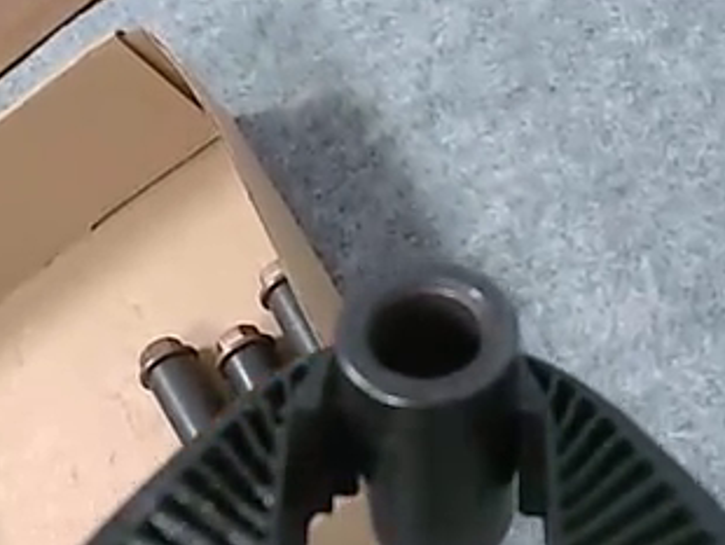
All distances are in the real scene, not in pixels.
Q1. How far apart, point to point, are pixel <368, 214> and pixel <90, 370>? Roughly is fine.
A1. around 11 centimeters

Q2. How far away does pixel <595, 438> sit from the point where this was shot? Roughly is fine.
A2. around 12 centimeters

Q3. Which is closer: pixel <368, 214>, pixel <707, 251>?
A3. pixel <707, 251>

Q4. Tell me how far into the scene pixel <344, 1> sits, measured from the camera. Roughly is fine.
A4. around 40 centimeters

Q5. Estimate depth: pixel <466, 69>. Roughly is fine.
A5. around 36 centimeters

